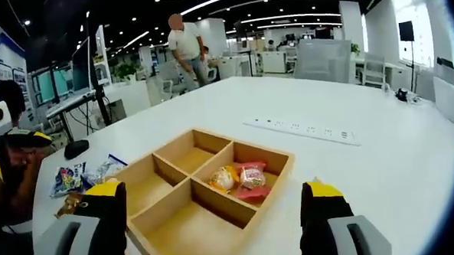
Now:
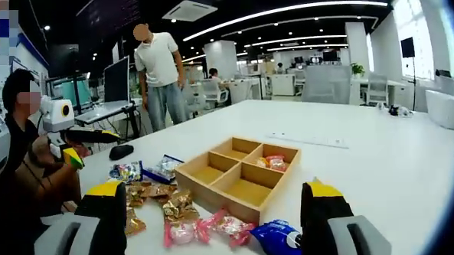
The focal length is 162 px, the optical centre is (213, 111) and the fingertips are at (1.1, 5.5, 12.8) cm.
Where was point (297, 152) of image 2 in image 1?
[288, 158]
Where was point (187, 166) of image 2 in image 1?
[124, 175]
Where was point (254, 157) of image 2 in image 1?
[216, 166]
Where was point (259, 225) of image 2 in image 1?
out of view
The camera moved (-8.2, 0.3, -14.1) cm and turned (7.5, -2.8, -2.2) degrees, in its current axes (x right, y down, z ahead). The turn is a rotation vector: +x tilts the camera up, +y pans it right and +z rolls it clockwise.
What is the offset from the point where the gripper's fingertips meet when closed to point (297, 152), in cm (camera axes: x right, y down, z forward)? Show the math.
Same point in image 1: (288, 158)
Lens distortion: large, but it has little effect on this depth
Without the rotation = (288, 158) rotated by (-7.5, 2.8, 2.2) degrees = (300, 187)
Shift in y = 187 - 152 = 35 px
Pixels from centre = 187 - 111 = 76 px
Depth = (focal length · move down - pixels from centre · move ahead) / shift = (162 · 0.3 - 76 · (-14.1)) / 35 = (48.6 - (-1071.6)) / 35 = 1120.2 / 35 = 32.0 cm
Right of the camera ≈ 18.7 cm
Down from the camera ≈ 9.0 cm
Offset = (right, down, depth) - fingertips = (18.7, 9.0, 32.0) - (1.1, 5.5, 12.8) = (17.6, 3.5, 19.2) cm
Would the fingertips close on that exact spot? no
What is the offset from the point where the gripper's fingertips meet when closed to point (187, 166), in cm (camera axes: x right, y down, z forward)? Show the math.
Same point in image 1: (124, 175)
Lens distortion: too large to triangulate
Depth by eye ≈ 34.6 cm
Right of the camera ≈ -5.8 cm
Down from the camera ≈ 12.3 cm
Offset = (right, down, depth) - fingertips = (-5.8, 12.3, 34.6) - (1.1, 5.5, 12.8) = (-6.9, 6.8, 21.8) cm
Would the fingertips close on that exact spot? no
